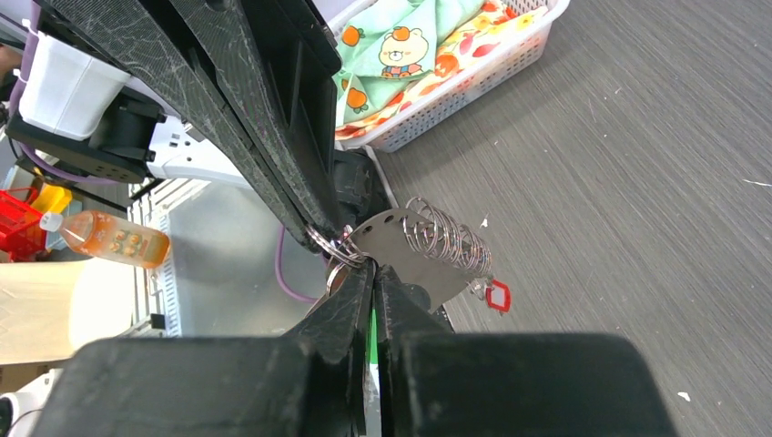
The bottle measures 7.6 centimetres across.
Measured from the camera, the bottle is 67.0 centimetres away.
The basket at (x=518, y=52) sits 52.3 centimetres from the camera.
